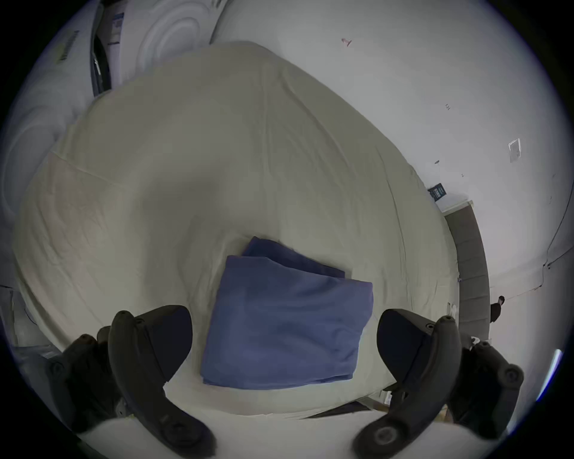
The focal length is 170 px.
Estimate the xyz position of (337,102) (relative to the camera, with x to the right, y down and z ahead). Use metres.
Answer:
(0.216, -0.554, 0.577)

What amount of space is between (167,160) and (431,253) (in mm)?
939

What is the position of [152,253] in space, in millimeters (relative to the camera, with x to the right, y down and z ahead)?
(-155, 27, 154)

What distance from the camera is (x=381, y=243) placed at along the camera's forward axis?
1.202ft

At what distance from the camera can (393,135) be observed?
0.805 meters

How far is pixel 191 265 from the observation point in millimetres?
173

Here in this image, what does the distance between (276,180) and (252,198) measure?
56 millimetres

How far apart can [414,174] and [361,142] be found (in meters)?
0.688

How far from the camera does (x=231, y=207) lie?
21.8cm

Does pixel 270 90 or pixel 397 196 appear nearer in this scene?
pixel 270 90

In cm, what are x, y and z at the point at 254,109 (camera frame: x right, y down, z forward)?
(-6.9, -25.7, 29.6)

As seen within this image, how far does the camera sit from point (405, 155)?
2.934 feet

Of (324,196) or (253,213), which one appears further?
(324,196)

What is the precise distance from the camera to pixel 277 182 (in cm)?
26.6

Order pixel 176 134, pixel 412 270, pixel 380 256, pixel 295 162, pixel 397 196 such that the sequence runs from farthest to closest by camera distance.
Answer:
pixel 397 196
pixel 412 270
pixel 380 256
pixel 295 162
pixel 176 134

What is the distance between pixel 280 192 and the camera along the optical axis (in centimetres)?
26.2

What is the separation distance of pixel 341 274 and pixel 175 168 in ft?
1.001

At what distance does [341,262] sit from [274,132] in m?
0.276

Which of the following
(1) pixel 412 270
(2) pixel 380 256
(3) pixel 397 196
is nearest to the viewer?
(2) pixel 380 256

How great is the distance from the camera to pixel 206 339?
0.151 meters

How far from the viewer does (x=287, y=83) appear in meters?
0.414

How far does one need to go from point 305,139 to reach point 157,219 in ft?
1.058

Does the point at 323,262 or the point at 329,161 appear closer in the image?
the point at 323,262
